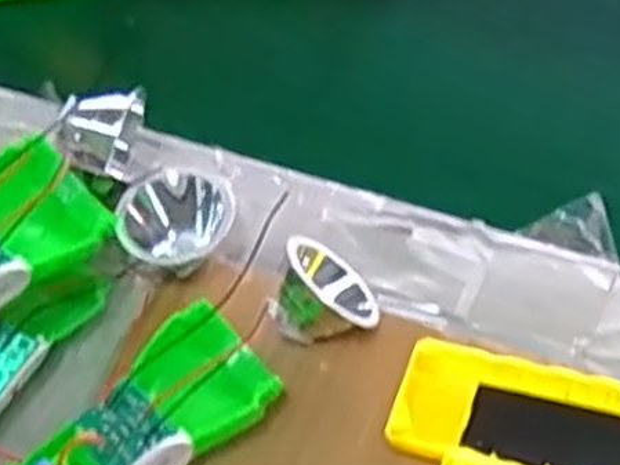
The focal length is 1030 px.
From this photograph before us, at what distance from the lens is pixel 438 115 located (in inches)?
22.98

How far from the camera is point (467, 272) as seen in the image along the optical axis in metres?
0.415

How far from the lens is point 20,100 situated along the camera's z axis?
1.676ft

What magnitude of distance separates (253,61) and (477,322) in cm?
23.5

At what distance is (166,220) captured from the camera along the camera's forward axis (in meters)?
0.420

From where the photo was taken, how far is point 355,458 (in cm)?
37.6

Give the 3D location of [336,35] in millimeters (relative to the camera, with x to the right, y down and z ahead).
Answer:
(15, -107, 570)

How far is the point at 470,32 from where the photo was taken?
1.863 feet

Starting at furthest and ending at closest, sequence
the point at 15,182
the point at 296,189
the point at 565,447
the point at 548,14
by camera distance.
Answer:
the point at 548,14 → the point at 296,189 → the point at 15,182 → the point at 565,447

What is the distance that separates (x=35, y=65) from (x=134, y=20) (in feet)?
0.179

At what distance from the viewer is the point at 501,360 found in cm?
37.2

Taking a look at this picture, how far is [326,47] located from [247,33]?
42mm

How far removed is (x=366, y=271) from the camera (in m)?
0.419

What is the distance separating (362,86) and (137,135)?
0.166 metres

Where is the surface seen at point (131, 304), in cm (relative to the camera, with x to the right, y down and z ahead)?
(-7.0, 2.9, 42.8)

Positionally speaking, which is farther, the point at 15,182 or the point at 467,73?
the point at 467,73

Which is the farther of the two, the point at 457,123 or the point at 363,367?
the point at 457,123

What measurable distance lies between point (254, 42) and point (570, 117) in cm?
17.9

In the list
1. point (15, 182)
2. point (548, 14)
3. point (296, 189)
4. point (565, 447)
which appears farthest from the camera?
point (548, 14)

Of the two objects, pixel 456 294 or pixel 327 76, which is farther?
pixel 327 76

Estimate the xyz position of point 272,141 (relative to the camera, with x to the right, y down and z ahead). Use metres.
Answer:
(-0.020, -0.051, 0.598)

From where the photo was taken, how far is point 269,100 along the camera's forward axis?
23.09 inches

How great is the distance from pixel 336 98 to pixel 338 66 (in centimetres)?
1.8
